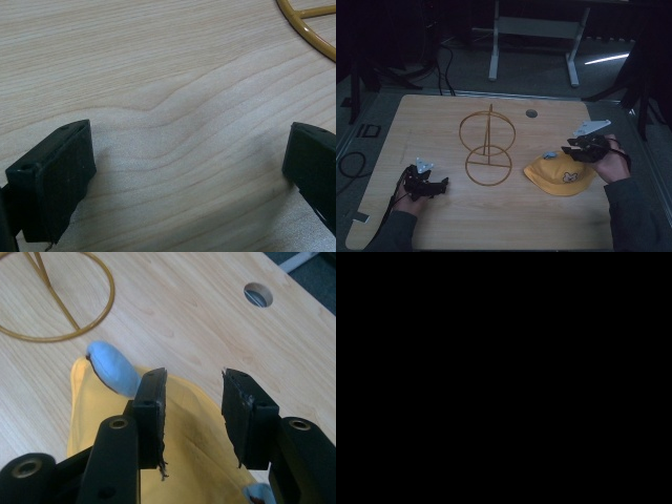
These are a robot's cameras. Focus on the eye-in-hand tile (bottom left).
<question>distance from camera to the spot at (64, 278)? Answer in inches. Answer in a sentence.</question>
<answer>Along the camera's viewing axis, the spot at (64, 278) is 11.9 inches out.</answer>
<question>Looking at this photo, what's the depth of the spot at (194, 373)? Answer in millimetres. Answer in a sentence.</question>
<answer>Measured from the camera, the spot at (194, 373) is 286 millimetres away.</answer>
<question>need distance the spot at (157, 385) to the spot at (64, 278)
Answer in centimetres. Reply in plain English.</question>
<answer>Straight-line distance, the spot at (157, 385) to the spot at (64, 278): 28.5 centimetres.</answer>
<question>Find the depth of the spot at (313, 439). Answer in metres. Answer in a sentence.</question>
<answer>The spot at (313, 439) is at a depth of 0.062 metres.</answer>
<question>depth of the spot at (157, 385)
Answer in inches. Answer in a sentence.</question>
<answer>The spot at (157, 385) sits 3.5 inches from the camera.</answer>
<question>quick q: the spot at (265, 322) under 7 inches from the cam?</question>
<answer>No</answer>
